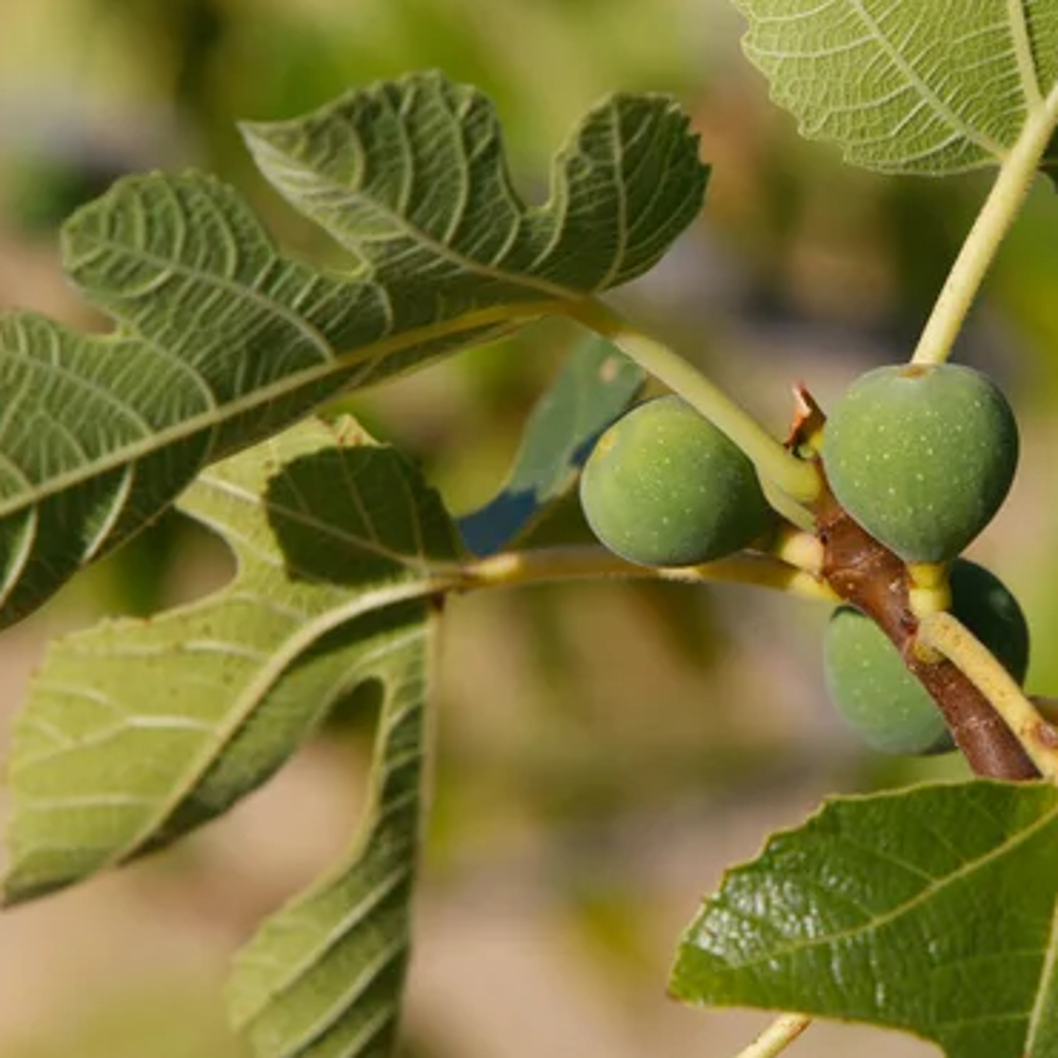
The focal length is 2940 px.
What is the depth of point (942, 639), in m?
0.380
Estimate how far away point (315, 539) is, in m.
0.448
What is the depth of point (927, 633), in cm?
38.2
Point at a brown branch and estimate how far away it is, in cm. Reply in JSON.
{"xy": [902, 624], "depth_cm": 38.7}
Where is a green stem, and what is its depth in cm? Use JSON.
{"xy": [627, 570], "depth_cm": 42.4}
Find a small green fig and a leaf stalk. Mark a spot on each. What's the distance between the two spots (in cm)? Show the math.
Small green fig: at (893, 684), depth ≈ 40.6 cm
Leaf stalk: at (987, 235), depth ≈ 40.1 cm
Gap across the image ≈ 6.3 cm
Depth gap = 40.6 - 40.1 = 0.5 cm
Distance = √(gap across the image² + depth gap²) = √(6.3² + 0.5²) = 6.3 cm
